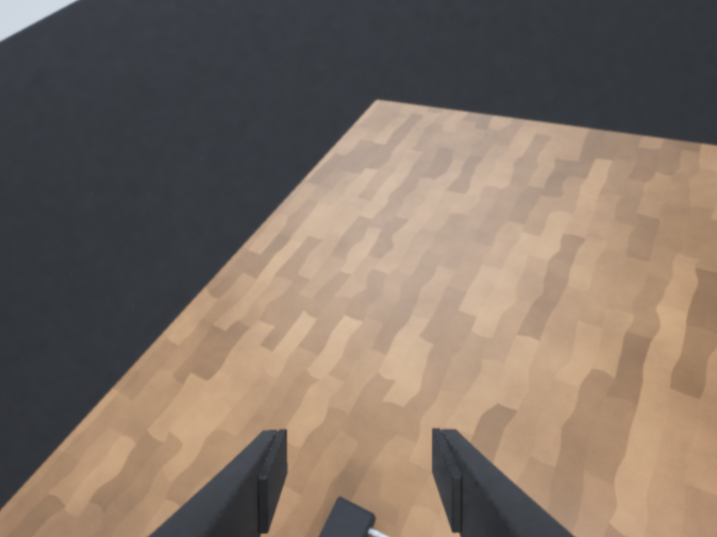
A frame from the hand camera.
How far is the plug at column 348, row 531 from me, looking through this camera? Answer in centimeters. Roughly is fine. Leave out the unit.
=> 29
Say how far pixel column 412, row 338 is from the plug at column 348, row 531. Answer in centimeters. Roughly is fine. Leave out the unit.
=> 15
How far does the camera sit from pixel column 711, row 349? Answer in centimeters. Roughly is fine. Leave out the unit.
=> 34
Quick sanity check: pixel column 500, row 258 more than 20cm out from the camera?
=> yes
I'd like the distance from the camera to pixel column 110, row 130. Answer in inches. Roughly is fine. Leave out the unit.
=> 94
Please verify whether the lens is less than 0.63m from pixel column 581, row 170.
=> yes
